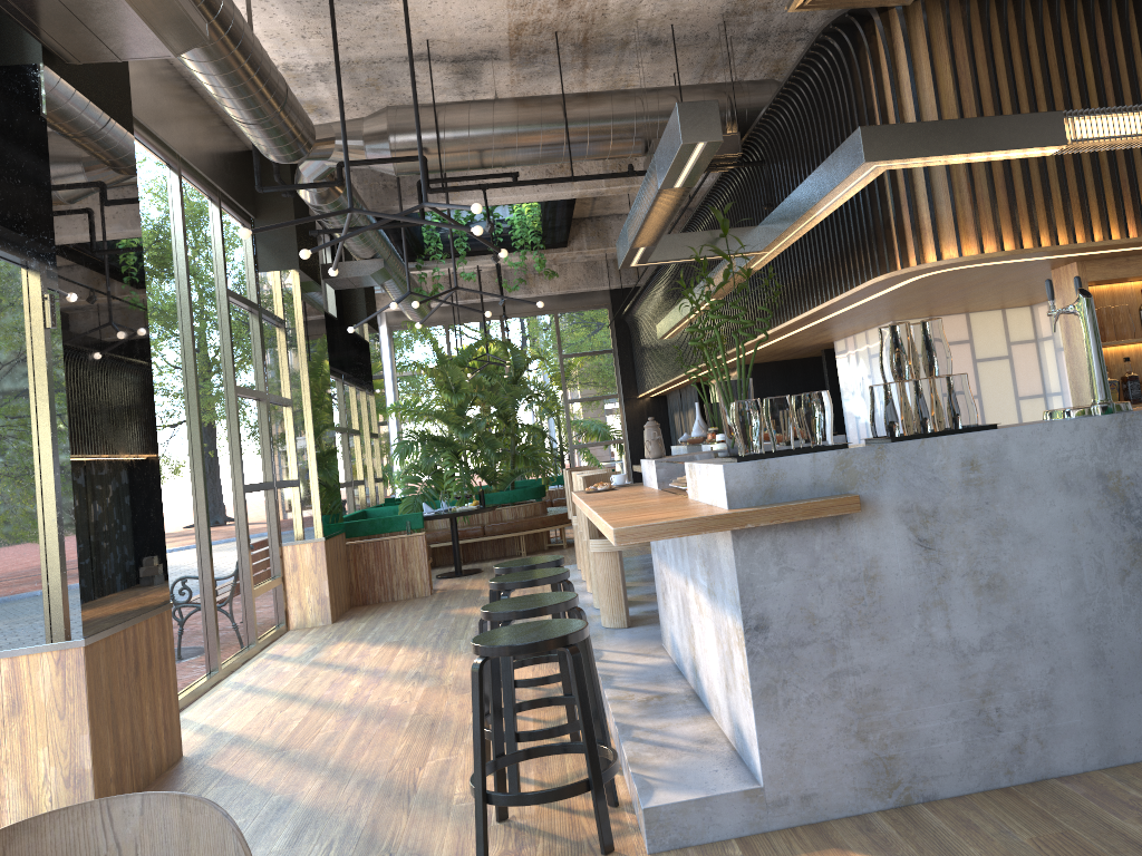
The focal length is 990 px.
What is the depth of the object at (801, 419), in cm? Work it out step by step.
Endpoints: (799, 394), (803, 447)
Physical span: about 19.0 cm
Apparent span = sqrt((803 - 799)^2 + (447 - 394)^2) = 53 px
Depth = focal length * physical span / apparent span = 990 * 19.0 / 53 = 354.9 cm
